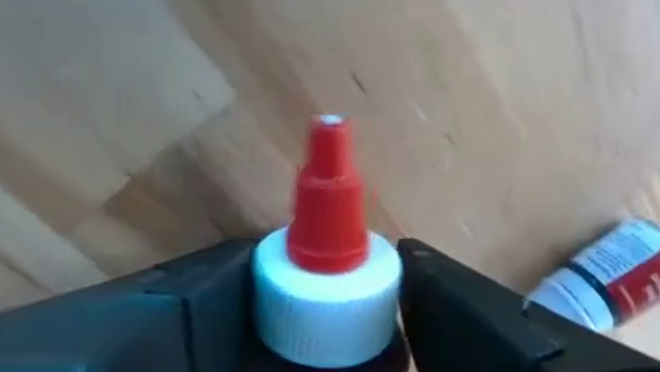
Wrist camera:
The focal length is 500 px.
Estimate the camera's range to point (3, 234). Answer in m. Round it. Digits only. 0.08
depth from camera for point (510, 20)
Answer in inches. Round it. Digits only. 4
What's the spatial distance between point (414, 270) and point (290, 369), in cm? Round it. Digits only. 3
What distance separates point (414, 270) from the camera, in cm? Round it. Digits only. 9
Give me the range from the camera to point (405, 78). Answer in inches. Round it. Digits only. 4
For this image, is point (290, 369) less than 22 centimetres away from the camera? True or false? True.
